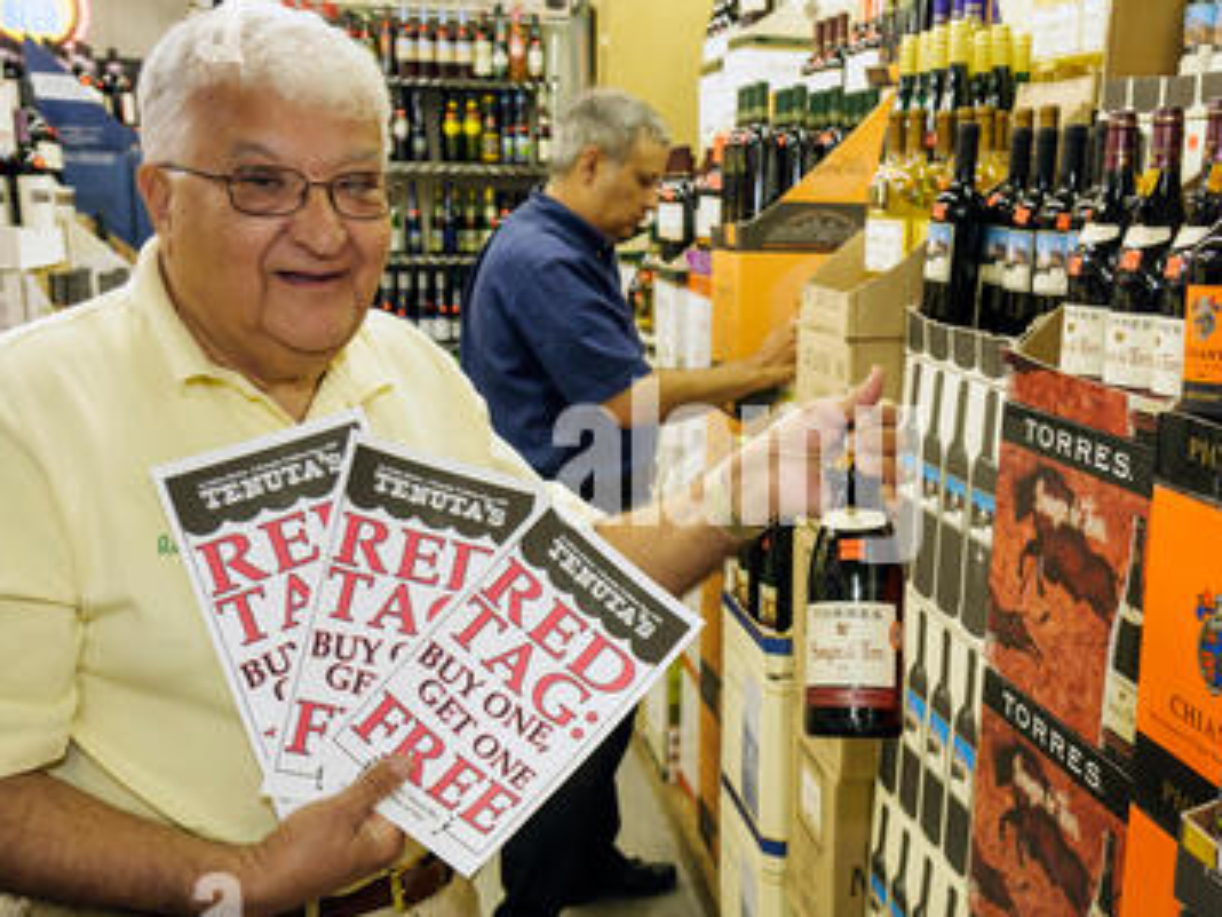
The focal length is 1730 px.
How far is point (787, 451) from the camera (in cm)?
147.8
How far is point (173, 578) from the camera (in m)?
1.225
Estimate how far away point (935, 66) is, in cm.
187.5
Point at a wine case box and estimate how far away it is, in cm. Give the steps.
Position in the image: (756, 722)
Opposite edges: (732, 599), (770, 843)
Span in pixels = sqrt((770 - 732)^2 + (843 - 599)^2) = 247 px
Physical span ≈ 31.1 cm
Depth = focal length * physical span / span in pixels = 1730 * 31.1 / 247 = 217.8 cm
